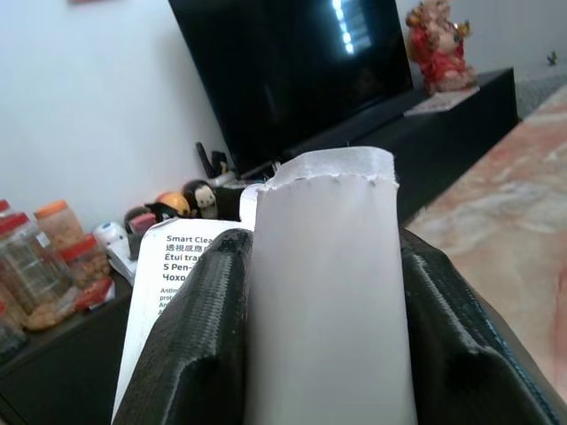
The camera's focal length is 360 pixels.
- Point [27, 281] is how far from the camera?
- 76.1 cm
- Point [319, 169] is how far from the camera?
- 7.4 cm
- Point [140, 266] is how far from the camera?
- 10.3 cm
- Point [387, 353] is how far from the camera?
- 6.2 cm
